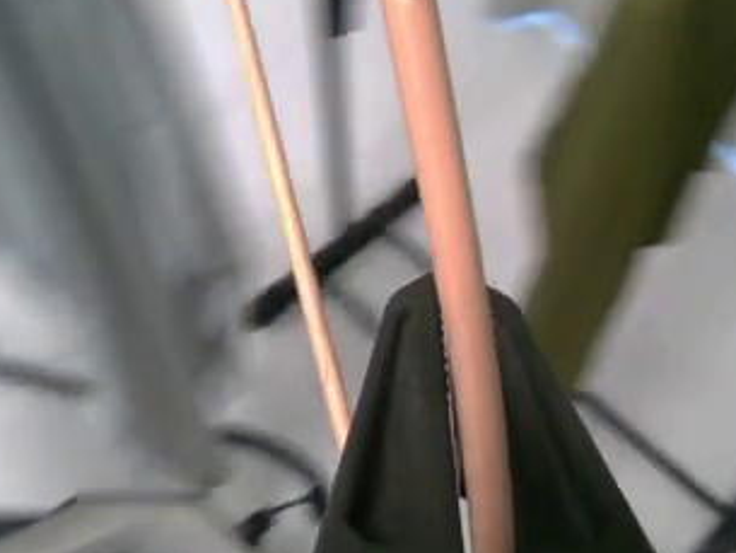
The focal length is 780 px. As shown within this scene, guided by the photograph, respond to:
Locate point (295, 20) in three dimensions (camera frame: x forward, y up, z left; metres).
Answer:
(1.607, 0.513, 0.145)

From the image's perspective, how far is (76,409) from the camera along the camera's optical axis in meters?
1.16

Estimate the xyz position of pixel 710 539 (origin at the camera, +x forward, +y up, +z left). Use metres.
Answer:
(1.046, -0.363, -0.473)

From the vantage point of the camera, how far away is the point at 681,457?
3.664 ft

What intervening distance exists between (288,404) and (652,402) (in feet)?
1.81

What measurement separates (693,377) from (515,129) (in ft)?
1.82

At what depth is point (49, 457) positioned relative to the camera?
110.8 centimetres

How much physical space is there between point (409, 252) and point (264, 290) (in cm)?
24.9

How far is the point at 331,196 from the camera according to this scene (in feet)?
4.52

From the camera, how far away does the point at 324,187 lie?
1.39m

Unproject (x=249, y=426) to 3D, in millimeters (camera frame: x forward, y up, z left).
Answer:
(1157, -223, 176)

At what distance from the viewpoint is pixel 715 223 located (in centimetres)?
134.1

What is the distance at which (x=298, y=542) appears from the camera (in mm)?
1061

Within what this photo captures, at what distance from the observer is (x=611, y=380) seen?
1183 mm

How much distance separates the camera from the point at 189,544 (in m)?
0.82
